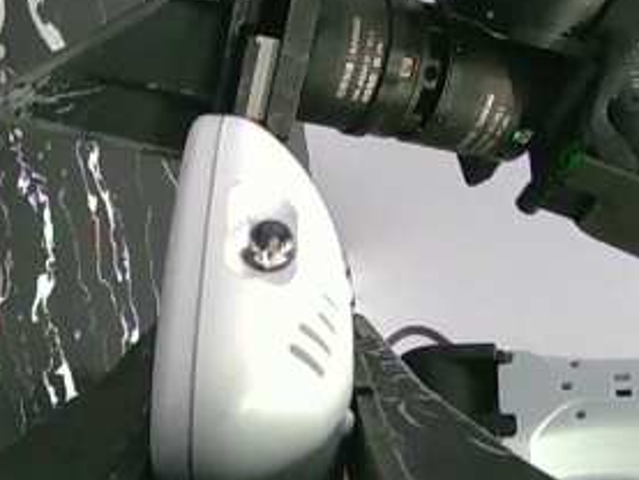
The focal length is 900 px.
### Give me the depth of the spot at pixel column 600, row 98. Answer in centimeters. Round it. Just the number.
34

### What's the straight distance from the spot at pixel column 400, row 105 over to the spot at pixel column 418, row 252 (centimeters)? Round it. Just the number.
51

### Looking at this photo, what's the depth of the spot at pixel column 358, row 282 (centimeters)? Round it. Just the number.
86

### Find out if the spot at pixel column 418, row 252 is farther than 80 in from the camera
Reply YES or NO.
NO.

